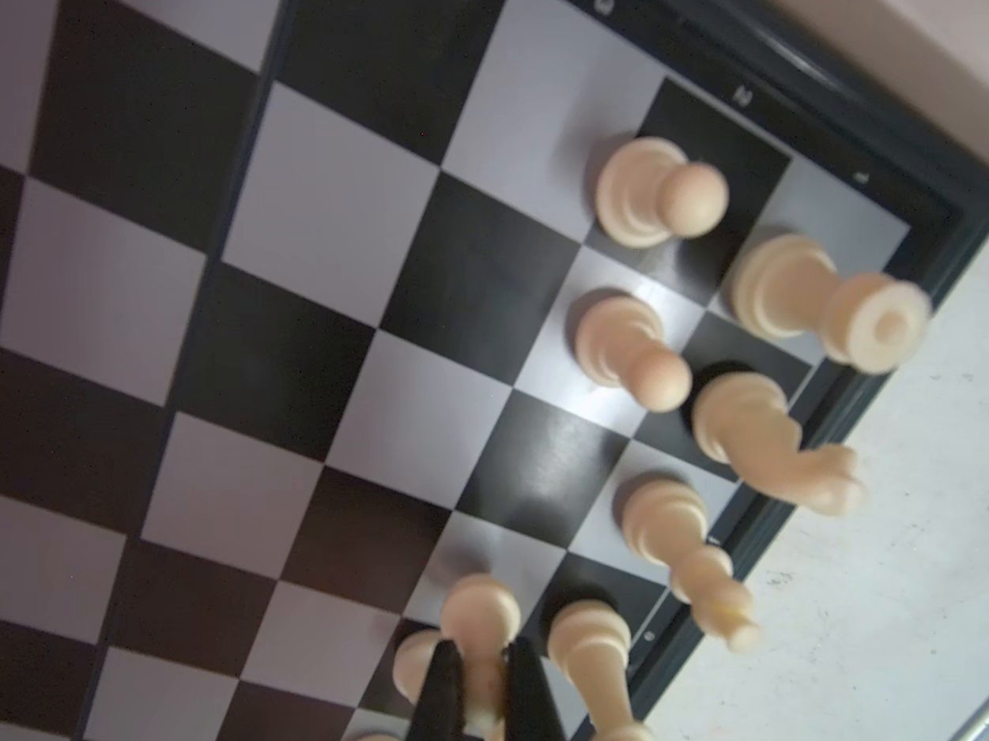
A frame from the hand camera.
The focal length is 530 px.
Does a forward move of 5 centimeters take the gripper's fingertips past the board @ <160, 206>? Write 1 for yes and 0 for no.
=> 1
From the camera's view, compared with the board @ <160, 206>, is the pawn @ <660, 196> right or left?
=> right
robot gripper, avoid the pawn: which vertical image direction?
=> down
